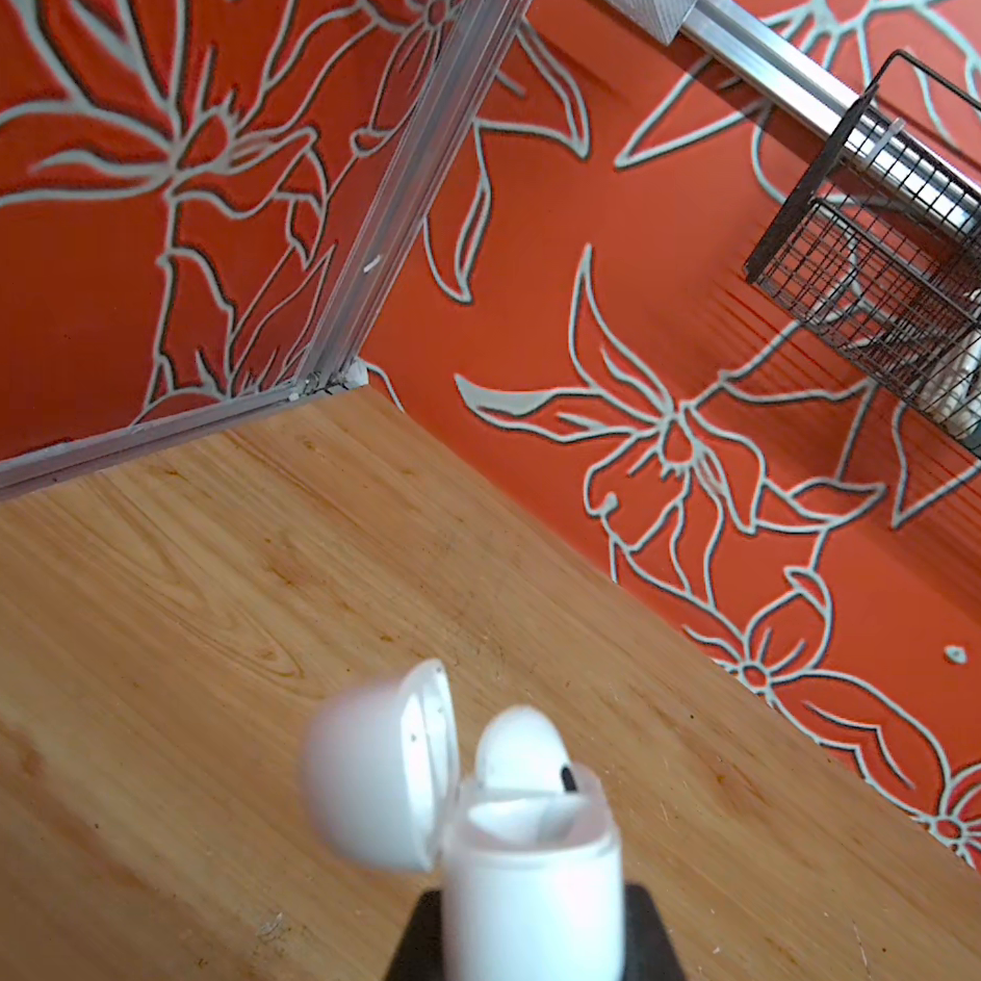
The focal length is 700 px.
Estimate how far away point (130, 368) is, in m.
0.469
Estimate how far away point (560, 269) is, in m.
0.623
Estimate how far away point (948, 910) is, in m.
0.565
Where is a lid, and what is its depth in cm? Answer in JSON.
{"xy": [380, 751], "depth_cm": 8.5}
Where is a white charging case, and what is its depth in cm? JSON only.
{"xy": [567, 947], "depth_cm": 7.2}
